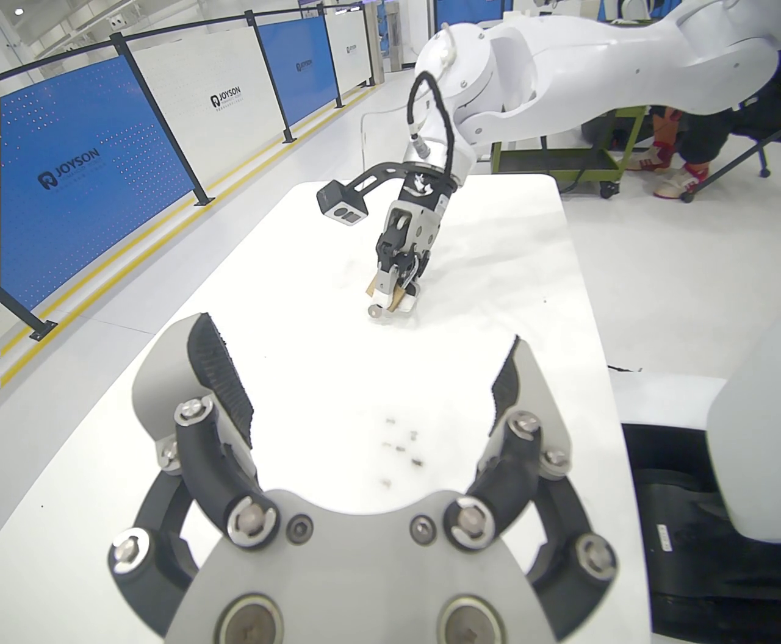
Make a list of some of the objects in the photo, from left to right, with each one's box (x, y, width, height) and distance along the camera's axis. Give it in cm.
white barrier panel: [134, 27, 150, 158]; 216.1 cm
blue barrier panel: [258, 16, 79, 109]; 282.2 cm
white barrier panel: [326, 10, 45, 84]; 339.2 cm
green metal cart: [491, 106, 156, 93]; 155.6 cm
red and white shoe: [626, 142, 48, 30]; 161.5 cm

